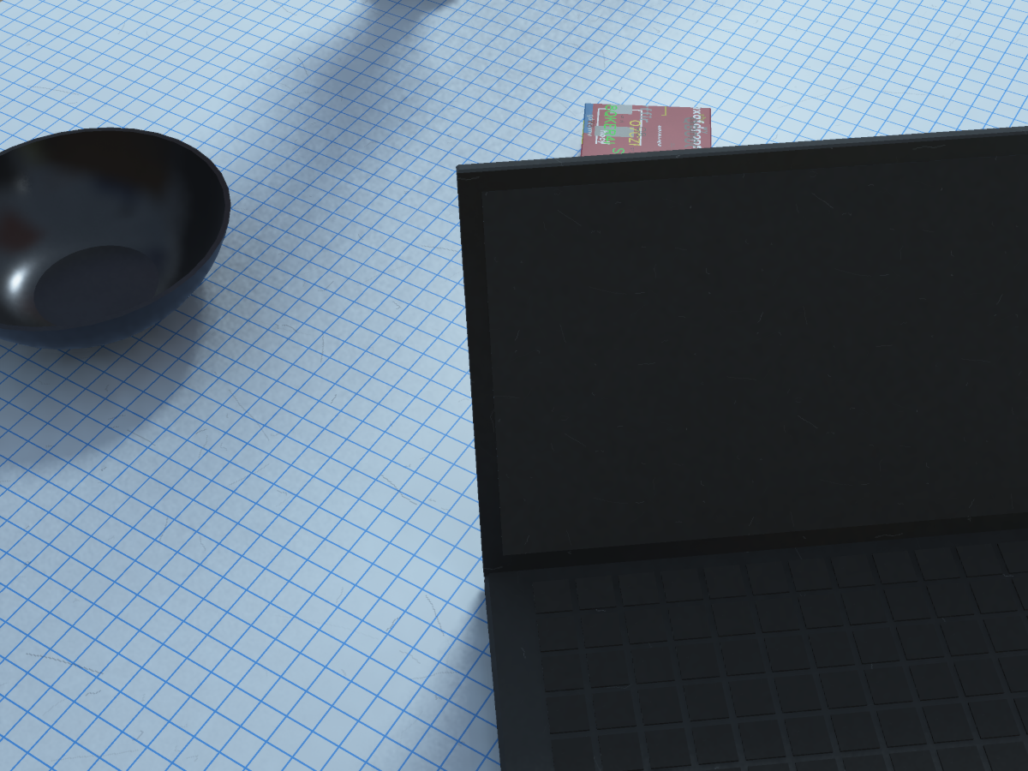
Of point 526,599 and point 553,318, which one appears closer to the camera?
point 553,318

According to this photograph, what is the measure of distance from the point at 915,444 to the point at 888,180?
123 millimetres

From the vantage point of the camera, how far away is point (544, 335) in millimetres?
541

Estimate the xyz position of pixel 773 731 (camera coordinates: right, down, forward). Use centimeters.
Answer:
(10.5, 13.9, 53.9)

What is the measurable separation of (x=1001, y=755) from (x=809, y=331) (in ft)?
0.60

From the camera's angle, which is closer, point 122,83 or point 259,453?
point 259,453

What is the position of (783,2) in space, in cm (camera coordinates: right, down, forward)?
(18.6, -26.4, 92.4)

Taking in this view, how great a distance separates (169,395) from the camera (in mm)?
685

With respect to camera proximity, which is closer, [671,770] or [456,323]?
[671,770]

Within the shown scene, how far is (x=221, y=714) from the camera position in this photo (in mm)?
562

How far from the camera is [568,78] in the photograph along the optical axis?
86.7 cm

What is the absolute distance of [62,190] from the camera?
2.491 feet

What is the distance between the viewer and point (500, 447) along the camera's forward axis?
1.849 ft

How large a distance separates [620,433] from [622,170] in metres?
0.12

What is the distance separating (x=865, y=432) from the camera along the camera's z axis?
57.5 centimetres

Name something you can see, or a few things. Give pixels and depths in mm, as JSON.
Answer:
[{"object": "bowl", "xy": [104, 234], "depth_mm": 762}]

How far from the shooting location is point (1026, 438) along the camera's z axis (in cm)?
58.3

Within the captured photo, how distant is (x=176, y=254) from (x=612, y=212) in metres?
0.32
